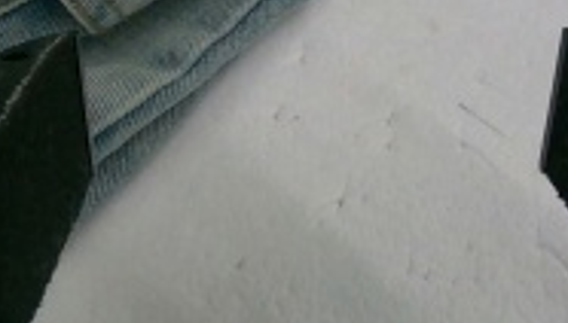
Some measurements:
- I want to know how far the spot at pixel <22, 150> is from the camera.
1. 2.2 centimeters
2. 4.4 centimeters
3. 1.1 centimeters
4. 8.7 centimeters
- 4. 8.7 centimeters
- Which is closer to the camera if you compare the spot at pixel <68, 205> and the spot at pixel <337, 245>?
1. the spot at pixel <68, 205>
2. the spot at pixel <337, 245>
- 1. the spot at pixel <68, 205>
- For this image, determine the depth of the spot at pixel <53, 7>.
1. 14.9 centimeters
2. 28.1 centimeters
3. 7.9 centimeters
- 1. 14.9 centimeters
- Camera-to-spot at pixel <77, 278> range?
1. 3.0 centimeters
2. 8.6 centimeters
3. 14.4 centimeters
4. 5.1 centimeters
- 3. 14.4 centimeters
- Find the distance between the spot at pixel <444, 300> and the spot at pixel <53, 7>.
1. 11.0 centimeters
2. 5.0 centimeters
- 1. 11.0 centimeters
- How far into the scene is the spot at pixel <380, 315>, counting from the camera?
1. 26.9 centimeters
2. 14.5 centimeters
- 2. 14.5 centimeters
